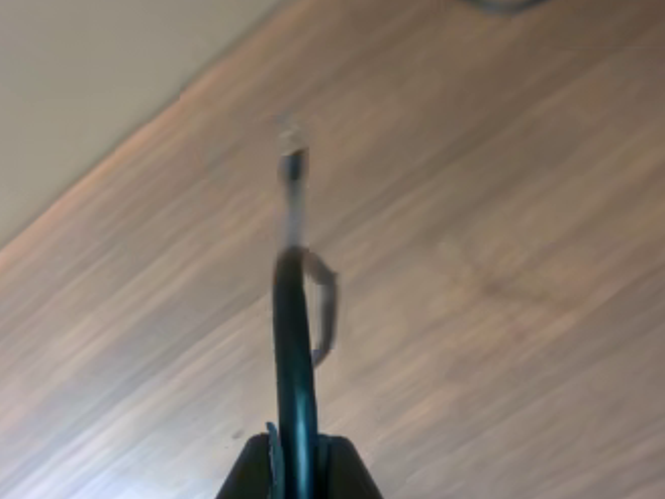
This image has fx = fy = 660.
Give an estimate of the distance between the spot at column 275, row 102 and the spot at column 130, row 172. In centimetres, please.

16.2 centimetres

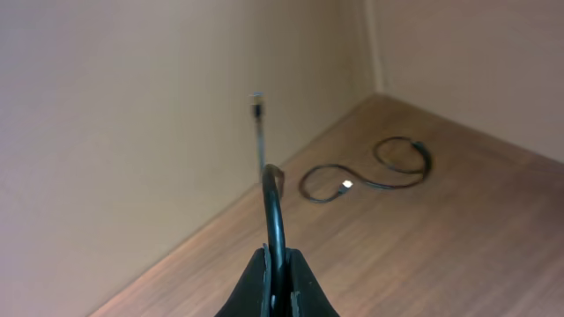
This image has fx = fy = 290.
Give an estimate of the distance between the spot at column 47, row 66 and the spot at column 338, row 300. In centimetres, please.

58.3 centimetres

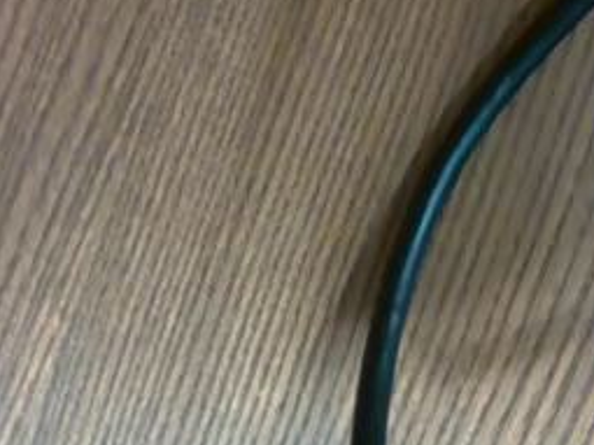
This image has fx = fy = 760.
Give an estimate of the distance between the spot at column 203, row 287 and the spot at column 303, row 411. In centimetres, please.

2.9 centimetres

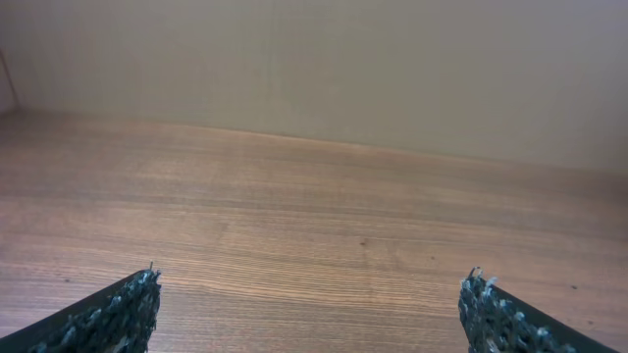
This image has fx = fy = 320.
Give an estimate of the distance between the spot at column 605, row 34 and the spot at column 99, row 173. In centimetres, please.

82.9 centimetres

